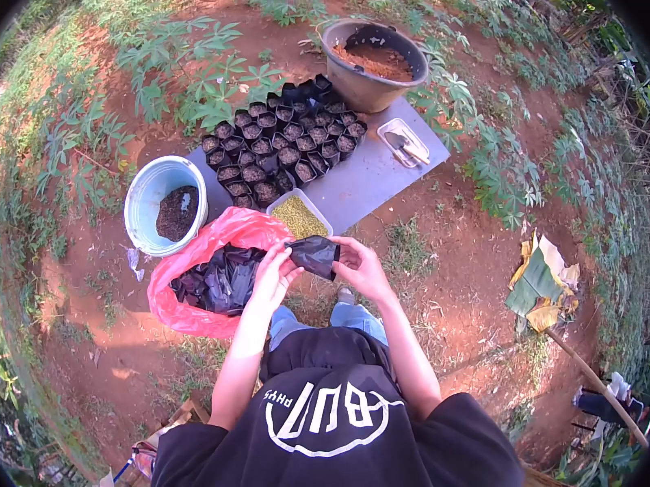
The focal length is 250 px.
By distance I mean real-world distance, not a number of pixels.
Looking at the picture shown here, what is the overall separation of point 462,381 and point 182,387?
207.1 centimetres

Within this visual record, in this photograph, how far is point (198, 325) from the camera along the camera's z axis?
0.559 m

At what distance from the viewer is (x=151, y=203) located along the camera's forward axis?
60.1 centimetres

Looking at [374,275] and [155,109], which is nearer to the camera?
[374,275]

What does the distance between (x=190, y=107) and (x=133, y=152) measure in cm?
81.4

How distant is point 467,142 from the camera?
162.2 centimetres

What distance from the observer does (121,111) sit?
158.9 centimetres

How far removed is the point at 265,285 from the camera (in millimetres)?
444

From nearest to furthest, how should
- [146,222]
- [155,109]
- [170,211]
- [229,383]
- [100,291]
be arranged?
[229,383], [146,222], [170,211], [155,109], [100,291]

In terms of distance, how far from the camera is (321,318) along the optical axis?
1436 millimetres

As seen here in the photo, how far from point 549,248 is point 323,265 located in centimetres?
250.9

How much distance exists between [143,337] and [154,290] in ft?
4.081

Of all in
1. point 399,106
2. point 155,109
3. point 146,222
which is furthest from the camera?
point 155,109

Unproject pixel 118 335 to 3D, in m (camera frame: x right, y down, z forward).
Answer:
(-1.513, 0.666, 1.270)

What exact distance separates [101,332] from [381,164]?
210.4 cm

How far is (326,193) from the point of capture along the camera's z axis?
746mm

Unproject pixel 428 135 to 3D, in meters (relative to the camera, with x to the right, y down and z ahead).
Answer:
(0.364, -0.381, 0.769)

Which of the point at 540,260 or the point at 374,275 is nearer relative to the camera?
the point at 374,275

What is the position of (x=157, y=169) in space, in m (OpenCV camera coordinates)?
(-0.449, -0.203, 0.542)

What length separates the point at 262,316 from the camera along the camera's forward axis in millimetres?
434

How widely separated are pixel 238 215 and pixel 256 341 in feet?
0.999

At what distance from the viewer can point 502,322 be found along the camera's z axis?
1638 millimetres

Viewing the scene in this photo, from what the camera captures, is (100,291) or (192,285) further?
(100,291)
